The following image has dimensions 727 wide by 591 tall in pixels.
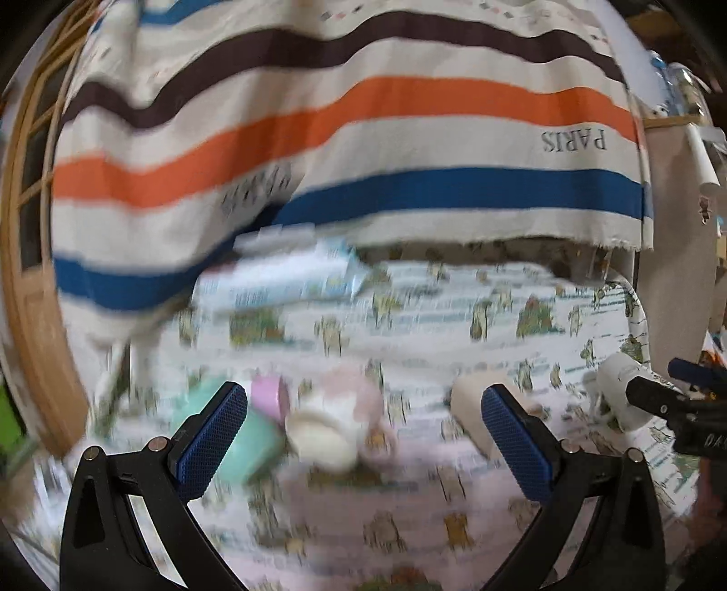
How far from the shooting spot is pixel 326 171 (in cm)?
33.6

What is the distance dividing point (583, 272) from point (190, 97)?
0.640 metres

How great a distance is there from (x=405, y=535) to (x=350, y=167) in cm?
41.4

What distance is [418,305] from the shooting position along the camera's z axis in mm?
343

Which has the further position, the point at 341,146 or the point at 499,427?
the point at 341,146

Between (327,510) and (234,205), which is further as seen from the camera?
(234,205)

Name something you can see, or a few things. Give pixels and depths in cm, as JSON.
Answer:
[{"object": "mint cup", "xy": [247, 443], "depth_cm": 21.1}, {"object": "beige cup", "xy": [471, 400], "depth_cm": 28.8}, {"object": "small pink cup", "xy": [268, 397], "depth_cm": 30.5}, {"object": "pink mug", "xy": [338, 421], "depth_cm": 23.8}]

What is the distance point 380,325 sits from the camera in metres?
0.343

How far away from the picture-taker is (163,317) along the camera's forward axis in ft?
1.028

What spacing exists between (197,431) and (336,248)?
29.9 cm

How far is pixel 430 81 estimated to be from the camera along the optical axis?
294 mm

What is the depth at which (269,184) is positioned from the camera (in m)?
0.333

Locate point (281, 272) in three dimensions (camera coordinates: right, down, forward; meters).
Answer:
(-0.092, -0.036, 0.311)

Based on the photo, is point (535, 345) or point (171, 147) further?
point (535, 345)

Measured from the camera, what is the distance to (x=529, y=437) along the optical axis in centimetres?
6.7

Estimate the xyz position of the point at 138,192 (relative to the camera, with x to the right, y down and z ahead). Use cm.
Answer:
(-27.0, -13.5, 23.7)

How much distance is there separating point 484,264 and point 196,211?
1.478ft

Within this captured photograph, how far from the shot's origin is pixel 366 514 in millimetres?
202
